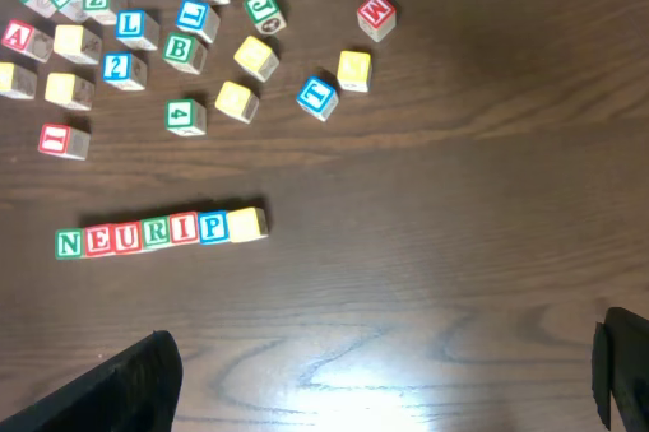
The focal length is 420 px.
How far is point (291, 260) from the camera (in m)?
0.437
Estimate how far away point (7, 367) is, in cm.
44.5
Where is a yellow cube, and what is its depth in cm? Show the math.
Location: (246, 219)
Edge pixels: (229, 228), (264, 221)
Apparent size = √((264 − 229)² + (228 − 221)²) = 36 px
Physical size ≈ 3.5 cm
Distance from the camera = focal length × physical size / apparent size = 420 × 3.5 / 36 = 40.8 cm
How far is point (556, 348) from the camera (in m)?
0.414
